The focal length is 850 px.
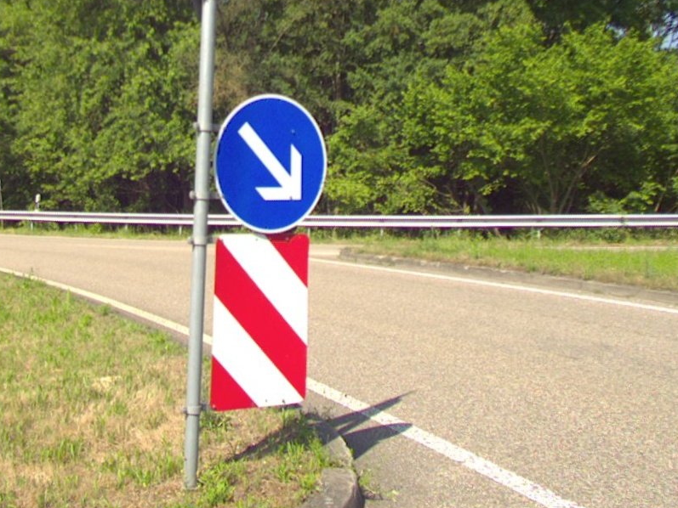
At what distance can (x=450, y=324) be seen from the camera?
354 inches

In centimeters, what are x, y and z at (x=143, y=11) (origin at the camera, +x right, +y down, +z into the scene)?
(-731, -889, 3078)

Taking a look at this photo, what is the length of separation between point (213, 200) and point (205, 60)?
5.95 m

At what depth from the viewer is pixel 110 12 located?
36409 millimetres

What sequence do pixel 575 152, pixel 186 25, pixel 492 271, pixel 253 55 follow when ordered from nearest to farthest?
pixel 492 271, pixel 575 152, pixel 253 55, pixel 186 25

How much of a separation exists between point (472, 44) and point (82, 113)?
1537cm

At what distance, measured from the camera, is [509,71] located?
2795cm

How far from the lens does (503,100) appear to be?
2844cm

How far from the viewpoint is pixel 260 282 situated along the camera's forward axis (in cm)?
1271

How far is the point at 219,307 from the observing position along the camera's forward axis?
9.70 meters

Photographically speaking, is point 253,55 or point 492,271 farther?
point 253,55

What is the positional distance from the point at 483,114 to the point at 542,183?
199 inches

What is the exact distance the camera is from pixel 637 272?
1234cm

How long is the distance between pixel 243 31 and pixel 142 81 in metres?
6.43

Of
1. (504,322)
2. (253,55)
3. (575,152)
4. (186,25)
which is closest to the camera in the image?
(504,322)

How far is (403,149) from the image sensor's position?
3457 centimetres

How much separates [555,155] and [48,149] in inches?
837

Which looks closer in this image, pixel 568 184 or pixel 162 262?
pixel 162 262

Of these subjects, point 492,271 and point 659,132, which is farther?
point 659,132

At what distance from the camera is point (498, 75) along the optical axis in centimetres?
2780

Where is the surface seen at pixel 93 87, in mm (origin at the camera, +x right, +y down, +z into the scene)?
(-10129, -6647, 33672)

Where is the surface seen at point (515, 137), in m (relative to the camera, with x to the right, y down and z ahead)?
(5.44, -3.63, 28.29)

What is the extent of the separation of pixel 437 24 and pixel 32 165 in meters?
19.1
